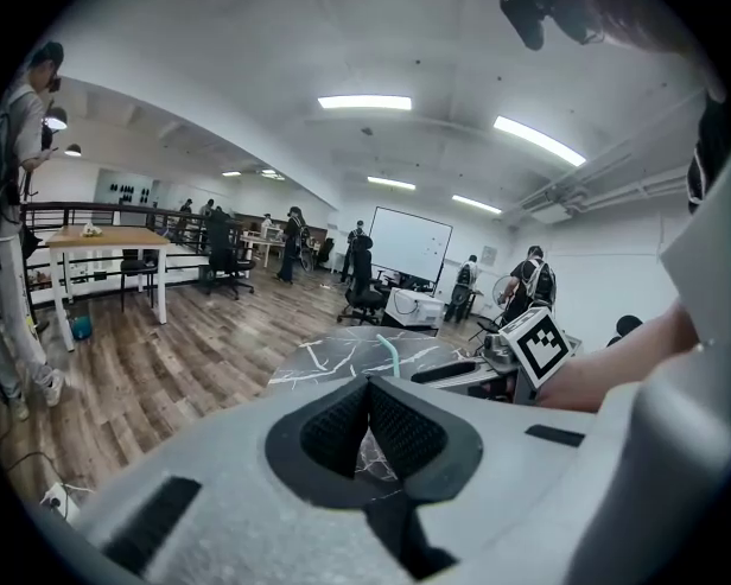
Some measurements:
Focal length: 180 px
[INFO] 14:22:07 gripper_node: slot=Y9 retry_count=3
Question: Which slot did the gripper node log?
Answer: Y9

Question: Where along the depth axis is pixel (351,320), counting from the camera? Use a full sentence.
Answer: Pixel (351,320) has a depth from the camera of 2.57m.

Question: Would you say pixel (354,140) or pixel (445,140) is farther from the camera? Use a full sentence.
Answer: Between pixel (354,140) and pixel (445,140), the object deeper in the scene is pixel (354,140).

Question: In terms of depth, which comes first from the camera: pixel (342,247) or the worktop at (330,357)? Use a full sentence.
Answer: Of the worktop at (330,357) and pixel (342,247), the one nearer the lens is the worktop at (330,357).

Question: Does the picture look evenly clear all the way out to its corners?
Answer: No, the corners fade to black and the wide-angle lens bends the scene.

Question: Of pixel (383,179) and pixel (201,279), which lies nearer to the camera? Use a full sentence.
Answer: Checking pixel (383,179) against pixel (201,279), the one with less depth is pixel (201,279).

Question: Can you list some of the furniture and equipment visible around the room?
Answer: Tables, office chairs, a whiteboard, ceiling lights and a railing

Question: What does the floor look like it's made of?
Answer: Wood or wood-look planks

